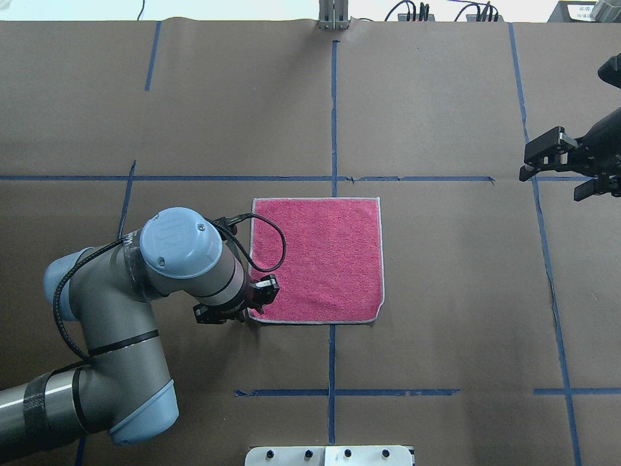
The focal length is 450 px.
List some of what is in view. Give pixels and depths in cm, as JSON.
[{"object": "aluminium frame post", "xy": [333, 15], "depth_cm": 99.2}]
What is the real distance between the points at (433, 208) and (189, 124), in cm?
52.7
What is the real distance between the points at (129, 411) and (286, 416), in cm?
31.1
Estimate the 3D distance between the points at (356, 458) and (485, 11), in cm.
104.3
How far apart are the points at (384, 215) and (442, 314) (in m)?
0.21
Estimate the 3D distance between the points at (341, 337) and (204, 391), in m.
0.24
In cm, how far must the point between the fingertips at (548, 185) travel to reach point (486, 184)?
24.1
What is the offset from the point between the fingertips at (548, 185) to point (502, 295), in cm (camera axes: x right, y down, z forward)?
-1.1, 18.2, 16.3
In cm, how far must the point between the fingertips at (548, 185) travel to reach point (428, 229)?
25.2
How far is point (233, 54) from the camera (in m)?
1.00
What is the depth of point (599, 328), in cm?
79.7
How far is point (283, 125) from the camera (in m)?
0.94
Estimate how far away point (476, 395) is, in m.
0.76
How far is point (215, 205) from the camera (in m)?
0.88
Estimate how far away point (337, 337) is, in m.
0.79
